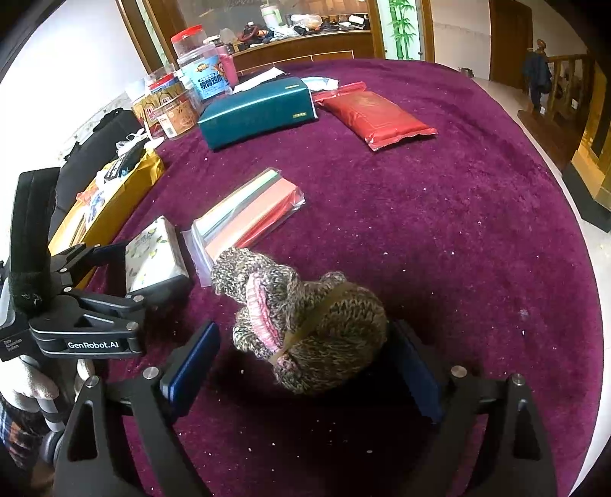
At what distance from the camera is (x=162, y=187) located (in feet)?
0.870

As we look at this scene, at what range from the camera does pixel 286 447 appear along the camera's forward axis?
92 millimetres

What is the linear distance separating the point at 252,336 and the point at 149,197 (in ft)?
0.898

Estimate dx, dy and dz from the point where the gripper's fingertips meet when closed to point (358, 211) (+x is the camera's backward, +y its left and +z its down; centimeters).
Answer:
(-3.9, -3.8, -7.0)

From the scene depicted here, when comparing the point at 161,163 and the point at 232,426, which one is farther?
the point at 161,163

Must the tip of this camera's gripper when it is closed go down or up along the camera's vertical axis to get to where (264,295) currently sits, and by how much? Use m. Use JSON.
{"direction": "up", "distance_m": 0.021}

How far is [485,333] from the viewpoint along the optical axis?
100 millimetres

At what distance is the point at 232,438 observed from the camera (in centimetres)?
9.8

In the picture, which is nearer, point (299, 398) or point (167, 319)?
point (299, 398)

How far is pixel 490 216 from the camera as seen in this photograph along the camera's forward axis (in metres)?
0.140

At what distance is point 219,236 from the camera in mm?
164

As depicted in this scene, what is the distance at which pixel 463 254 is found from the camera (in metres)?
0.131

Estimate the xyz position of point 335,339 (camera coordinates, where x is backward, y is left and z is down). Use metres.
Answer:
(-0.087, -0.012, 0.032)

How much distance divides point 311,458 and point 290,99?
0.330 m

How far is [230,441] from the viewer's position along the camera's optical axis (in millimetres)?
97

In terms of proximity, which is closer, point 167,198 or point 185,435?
point 185,435

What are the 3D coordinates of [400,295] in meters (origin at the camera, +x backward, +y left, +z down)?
(-0.127, -0.055, 0.022)

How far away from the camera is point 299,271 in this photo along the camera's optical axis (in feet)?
0.496

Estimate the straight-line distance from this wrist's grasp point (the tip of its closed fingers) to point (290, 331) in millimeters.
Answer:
42

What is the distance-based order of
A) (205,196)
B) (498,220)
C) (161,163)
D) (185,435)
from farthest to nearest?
(161,163), (205,196), (498,220), (185,435)

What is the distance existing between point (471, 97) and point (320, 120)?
0.297 meters

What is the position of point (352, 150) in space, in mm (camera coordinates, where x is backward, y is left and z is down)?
(-216, -47, -107)

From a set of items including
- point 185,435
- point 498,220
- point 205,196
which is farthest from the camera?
point 205,196

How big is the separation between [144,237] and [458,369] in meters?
0.235

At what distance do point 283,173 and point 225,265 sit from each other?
0.434 feet

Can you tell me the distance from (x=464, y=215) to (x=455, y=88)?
14.57 inches

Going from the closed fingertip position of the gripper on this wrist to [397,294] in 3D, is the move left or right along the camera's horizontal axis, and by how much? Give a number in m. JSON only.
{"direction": "right", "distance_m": 0.053}
